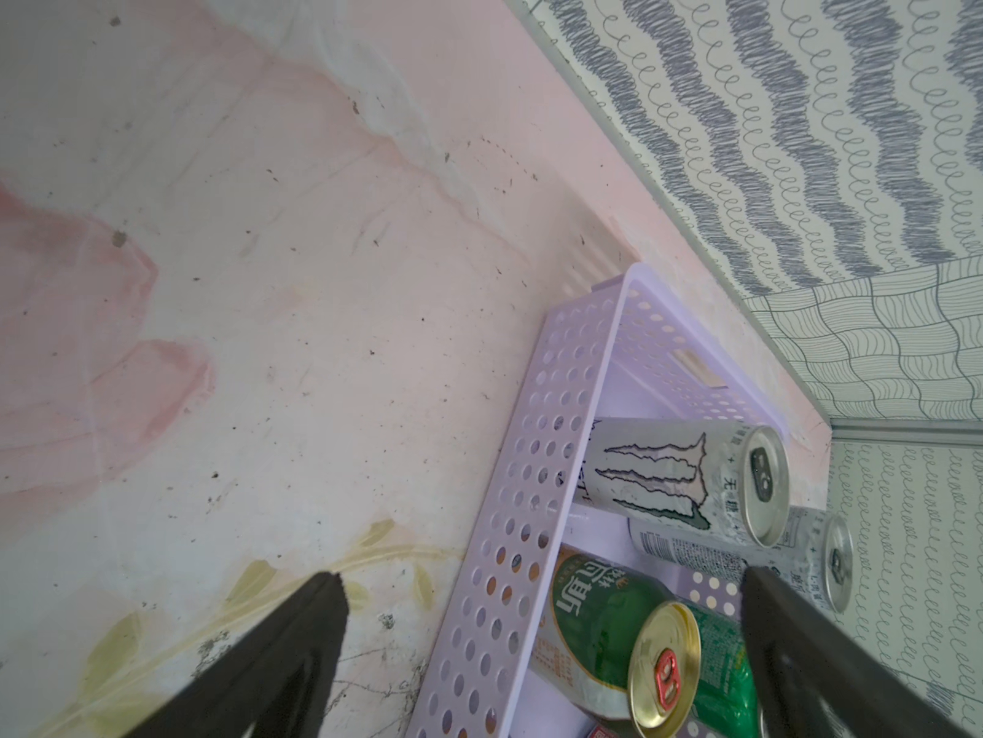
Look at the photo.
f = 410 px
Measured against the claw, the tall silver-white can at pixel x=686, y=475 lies right.
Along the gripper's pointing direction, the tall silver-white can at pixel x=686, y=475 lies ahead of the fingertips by 96 millimetres.
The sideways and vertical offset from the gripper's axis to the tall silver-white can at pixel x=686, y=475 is 72 millimetres right and 52 millimetres down.
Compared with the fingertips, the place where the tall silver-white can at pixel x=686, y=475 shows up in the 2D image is higher.
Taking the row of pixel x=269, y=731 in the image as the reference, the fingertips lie above it.
